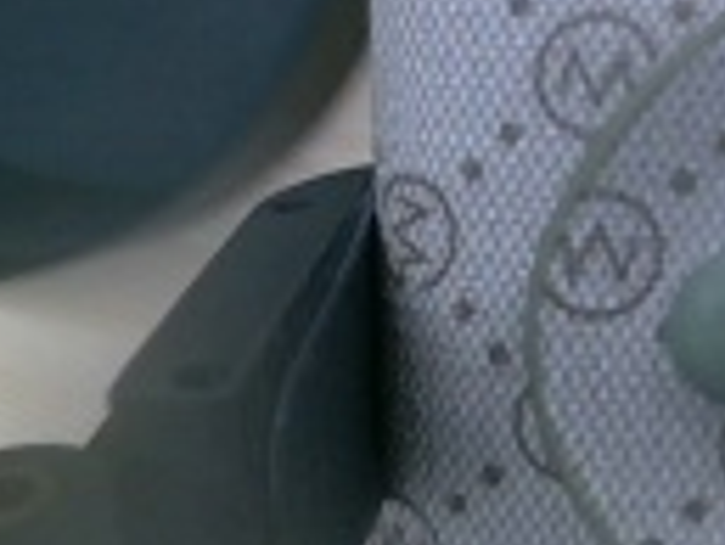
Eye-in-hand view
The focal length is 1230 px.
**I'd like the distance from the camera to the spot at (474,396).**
84 millimetres

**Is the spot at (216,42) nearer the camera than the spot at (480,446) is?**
No

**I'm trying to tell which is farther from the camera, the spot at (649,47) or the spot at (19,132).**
The spot at (19,132)

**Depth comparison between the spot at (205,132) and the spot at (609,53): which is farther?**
The spot at (205,132)

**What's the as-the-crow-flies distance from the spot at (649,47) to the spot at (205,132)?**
153 millimetres

